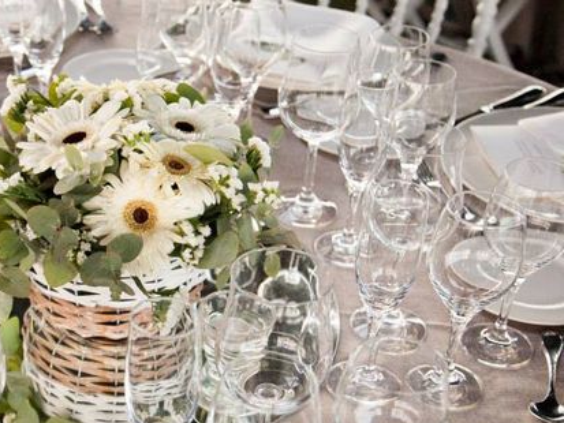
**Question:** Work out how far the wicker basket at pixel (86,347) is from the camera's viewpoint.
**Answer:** About 52.8 in

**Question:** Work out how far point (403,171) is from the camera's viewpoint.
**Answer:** About 64.7 in

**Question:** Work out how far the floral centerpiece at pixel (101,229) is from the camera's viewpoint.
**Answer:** About 50.5 in

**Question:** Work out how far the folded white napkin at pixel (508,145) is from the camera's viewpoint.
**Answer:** About 66.5 in

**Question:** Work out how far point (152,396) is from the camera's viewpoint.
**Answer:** About 49.3 in

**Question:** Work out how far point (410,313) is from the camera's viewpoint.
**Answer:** About 59.9 in

